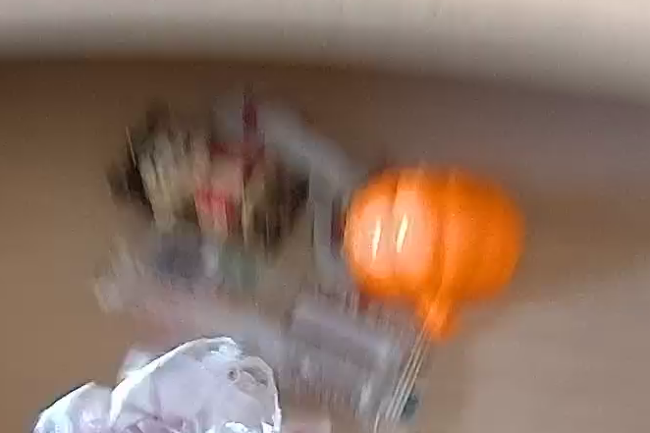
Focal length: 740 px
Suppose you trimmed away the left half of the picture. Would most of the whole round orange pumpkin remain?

Yes.

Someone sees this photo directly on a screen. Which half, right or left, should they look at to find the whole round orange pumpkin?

Right.

